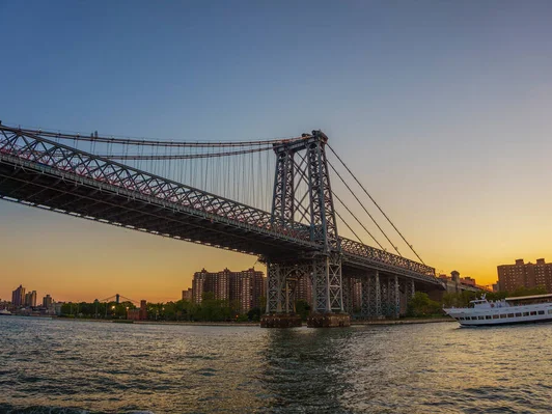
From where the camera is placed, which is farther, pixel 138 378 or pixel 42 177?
pixel 42 177

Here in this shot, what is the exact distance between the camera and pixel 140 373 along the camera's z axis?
28845 mm

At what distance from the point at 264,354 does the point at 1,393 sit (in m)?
21.1

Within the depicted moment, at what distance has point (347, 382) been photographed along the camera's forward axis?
78.8 ft

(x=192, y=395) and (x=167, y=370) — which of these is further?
(x=167, y=370)

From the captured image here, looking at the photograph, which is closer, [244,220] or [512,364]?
[512,364]

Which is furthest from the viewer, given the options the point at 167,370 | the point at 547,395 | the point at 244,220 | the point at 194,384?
the point at 244,220

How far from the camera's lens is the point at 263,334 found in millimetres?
71127

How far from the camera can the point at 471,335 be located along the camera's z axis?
5751 centimetres

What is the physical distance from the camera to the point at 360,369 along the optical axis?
93.7 ft

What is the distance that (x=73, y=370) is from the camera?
29.4m

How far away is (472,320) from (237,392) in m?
69.2

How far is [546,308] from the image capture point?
7809 centimetres

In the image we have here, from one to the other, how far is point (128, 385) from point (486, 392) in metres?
17.7

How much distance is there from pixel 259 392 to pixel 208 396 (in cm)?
240

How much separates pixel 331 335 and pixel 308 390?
4122 cm

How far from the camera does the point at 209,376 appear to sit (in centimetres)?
2705

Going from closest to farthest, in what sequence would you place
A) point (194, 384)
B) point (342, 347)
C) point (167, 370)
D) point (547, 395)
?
point (547, 395) < point (194, 384) < point (167, 370) < point (342, 347)

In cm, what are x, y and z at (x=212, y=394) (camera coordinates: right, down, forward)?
(-292, 859, 2105)

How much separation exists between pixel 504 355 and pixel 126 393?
1090 inches

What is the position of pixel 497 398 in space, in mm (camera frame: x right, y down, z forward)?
(9582, 8307, 19900)

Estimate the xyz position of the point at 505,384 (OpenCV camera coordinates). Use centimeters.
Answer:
(1153, 891, 2308)

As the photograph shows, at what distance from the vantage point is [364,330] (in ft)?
253
